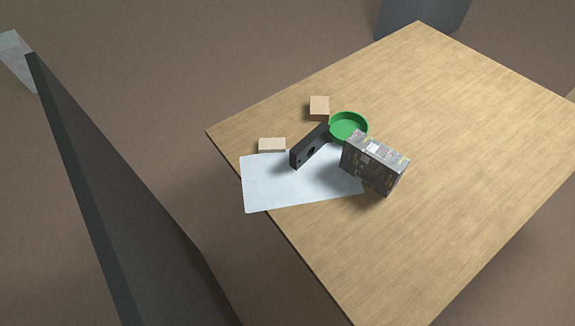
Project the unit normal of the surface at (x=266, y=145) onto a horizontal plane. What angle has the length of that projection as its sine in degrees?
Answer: 1
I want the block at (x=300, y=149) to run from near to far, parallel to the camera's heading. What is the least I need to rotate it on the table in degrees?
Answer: 44
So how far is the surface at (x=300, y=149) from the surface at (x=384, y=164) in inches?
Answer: 10
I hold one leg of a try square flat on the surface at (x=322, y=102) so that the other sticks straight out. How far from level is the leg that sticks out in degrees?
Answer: 90
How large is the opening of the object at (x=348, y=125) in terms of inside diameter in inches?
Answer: 5
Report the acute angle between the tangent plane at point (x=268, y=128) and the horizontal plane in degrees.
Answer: 0
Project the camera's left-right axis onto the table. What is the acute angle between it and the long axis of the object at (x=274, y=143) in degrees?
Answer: 1
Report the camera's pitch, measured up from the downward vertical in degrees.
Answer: 35
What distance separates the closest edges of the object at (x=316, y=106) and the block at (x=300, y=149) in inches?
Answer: 3
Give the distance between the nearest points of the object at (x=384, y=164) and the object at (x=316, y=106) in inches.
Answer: 6
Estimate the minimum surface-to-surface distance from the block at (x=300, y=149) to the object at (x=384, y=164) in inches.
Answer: 4
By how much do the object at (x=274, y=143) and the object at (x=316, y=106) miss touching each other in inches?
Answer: 5
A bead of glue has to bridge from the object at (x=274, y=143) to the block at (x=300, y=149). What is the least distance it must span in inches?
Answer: 2
